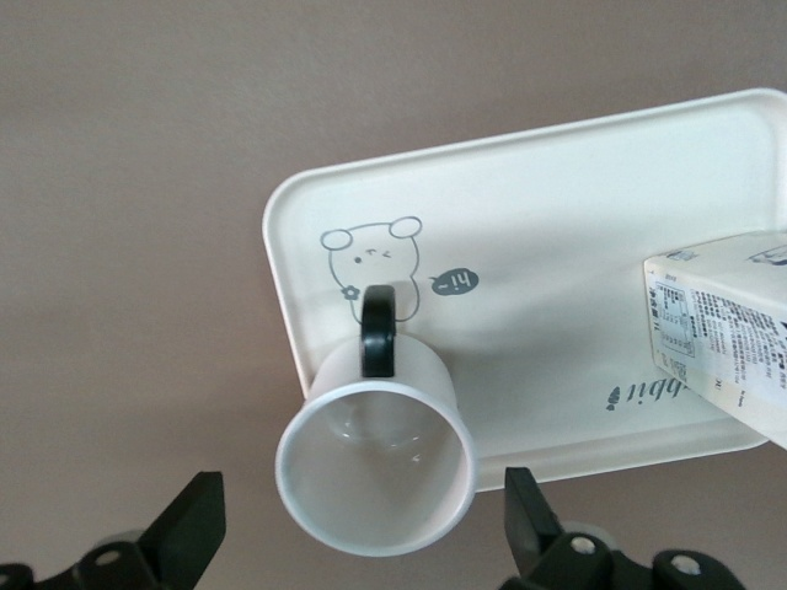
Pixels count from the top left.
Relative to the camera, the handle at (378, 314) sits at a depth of 224 mm.
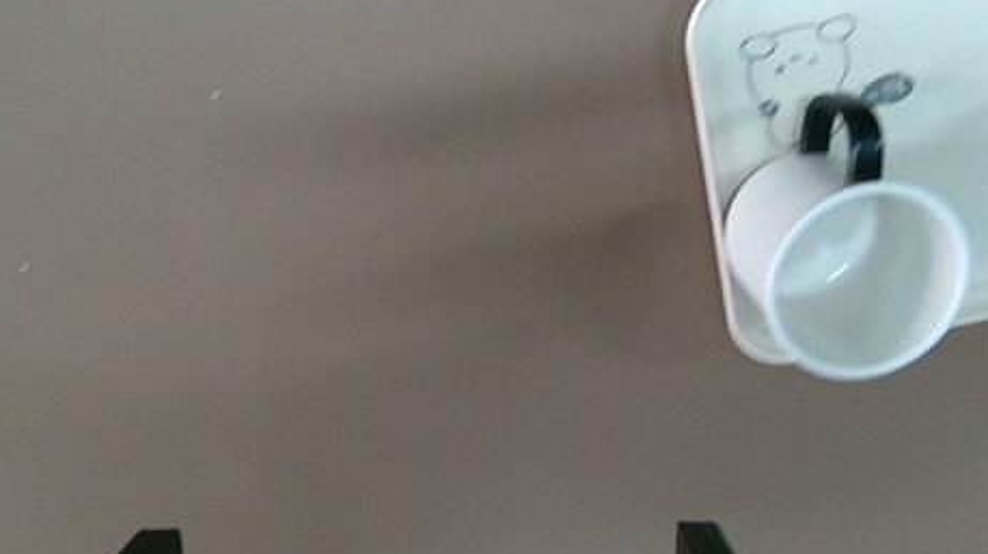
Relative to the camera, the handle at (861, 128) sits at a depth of 371 mm.
